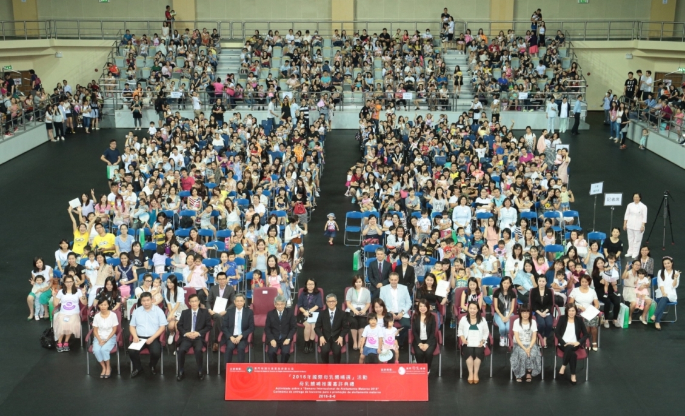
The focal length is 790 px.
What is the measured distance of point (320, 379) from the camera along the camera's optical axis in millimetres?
9898

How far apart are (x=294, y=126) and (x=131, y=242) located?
11.2m

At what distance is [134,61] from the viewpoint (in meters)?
29.5

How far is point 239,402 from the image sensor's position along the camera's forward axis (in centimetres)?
994

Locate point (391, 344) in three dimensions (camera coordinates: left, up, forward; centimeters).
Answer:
(-65, -181, 1049)

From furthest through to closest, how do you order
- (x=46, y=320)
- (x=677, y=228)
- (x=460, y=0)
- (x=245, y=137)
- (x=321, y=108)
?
1. (x=460, y=0)
2. (x=321, y=108)
3. (x=245, y=137)
4. (x=677, y=228)
5. (x=46, y=320)

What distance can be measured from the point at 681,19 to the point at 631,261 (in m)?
22.5

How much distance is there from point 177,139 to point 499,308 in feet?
37.5

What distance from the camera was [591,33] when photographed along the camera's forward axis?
32156 mm

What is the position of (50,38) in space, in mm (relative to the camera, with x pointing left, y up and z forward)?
(11777, 6822, 31703)

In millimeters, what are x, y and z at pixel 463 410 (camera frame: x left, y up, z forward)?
(-1500, -2508, 9766)

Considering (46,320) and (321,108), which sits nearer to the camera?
(46,320)

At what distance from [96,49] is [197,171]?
1658 centimetres

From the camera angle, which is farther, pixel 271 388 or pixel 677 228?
pixel 677 228

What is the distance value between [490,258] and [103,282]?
611cm

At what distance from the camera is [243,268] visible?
43.4 feet

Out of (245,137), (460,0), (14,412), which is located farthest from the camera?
(460,0)

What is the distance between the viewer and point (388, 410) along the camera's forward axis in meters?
9.72

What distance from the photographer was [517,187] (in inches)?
655

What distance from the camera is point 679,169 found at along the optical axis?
21.5 meters

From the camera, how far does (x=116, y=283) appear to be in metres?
11.8

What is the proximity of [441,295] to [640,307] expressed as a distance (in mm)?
3301

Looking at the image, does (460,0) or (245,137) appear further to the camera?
(460,0)
